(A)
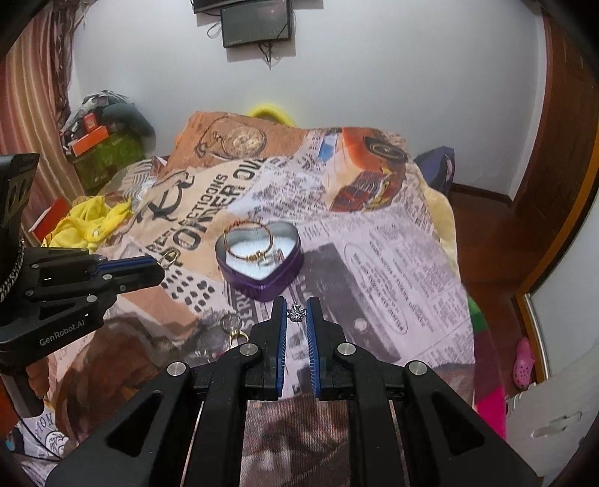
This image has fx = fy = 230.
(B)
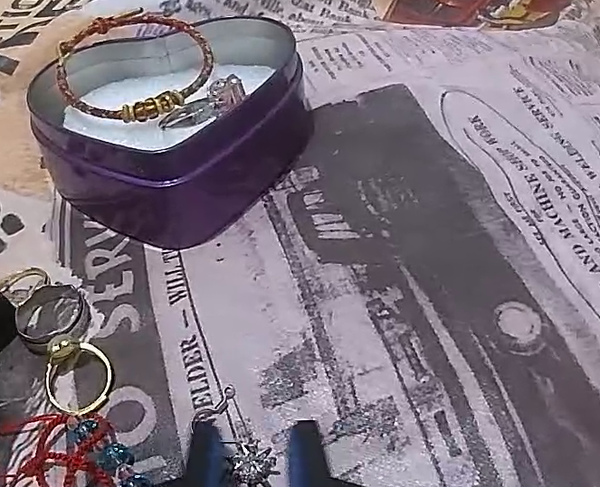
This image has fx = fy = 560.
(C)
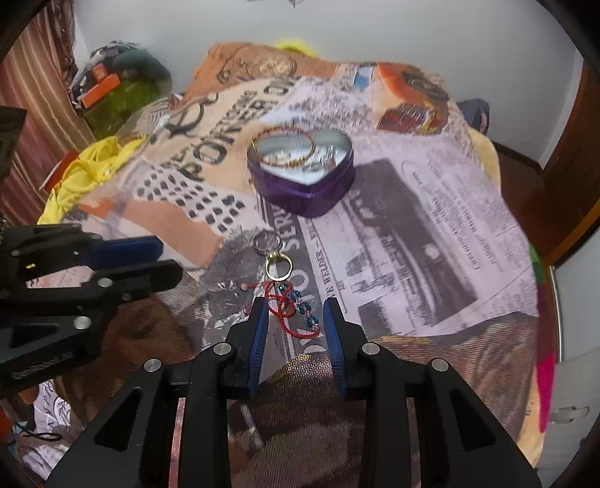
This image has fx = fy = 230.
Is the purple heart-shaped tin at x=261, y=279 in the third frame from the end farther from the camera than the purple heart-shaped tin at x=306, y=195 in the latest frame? Yes
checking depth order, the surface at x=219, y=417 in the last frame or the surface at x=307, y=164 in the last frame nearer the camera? surface at x=219, y=417 in the last frame
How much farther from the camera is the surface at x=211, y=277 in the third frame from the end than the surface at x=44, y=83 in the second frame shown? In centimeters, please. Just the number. 7.8
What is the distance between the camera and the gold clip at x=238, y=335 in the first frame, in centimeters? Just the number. 20.7
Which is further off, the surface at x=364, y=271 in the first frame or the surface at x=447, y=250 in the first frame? surface at x=447, y=250 in the first frame
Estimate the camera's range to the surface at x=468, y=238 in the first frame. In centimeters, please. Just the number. 111.9
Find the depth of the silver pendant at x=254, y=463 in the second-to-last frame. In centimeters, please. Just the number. 11.7
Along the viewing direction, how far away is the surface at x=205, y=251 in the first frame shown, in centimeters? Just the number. 30.1
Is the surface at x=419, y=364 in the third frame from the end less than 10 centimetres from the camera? Yes
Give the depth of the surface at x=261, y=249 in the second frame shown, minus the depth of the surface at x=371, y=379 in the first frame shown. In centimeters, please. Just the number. 9.9
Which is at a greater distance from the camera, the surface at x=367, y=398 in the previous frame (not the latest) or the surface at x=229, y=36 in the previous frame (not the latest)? surface at x=229, y=36 in the previous frame (not the latest)
